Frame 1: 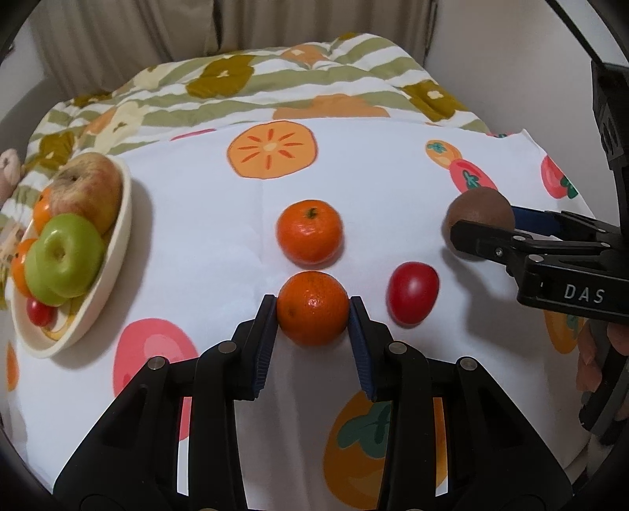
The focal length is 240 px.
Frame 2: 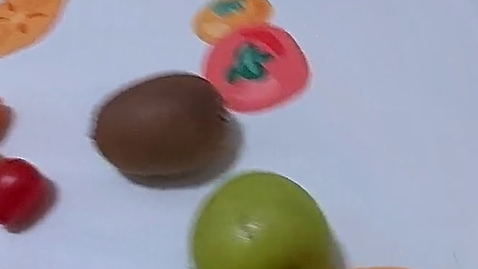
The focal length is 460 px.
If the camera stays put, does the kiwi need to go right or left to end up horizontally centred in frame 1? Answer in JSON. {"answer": "left"}
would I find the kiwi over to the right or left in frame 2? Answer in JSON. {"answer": "left"}
